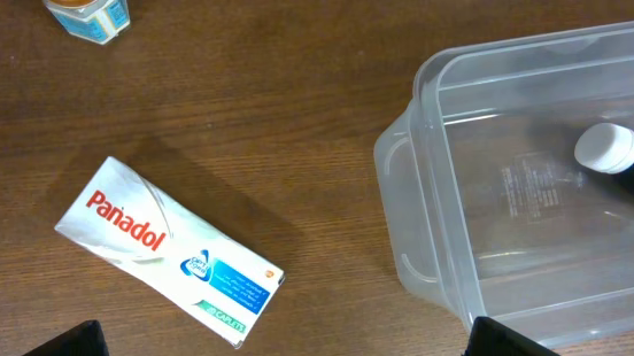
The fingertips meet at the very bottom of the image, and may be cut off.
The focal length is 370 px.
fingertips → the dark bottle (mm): 262
